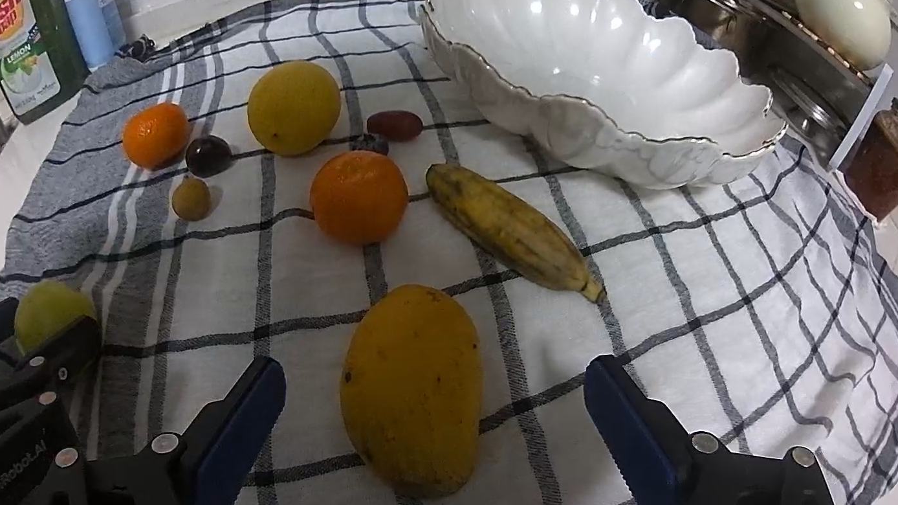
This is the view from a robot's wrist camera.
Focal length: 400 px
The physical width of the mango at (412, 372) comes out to 4.7 cm.
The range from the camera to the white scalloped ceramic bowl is 30.9 cm.
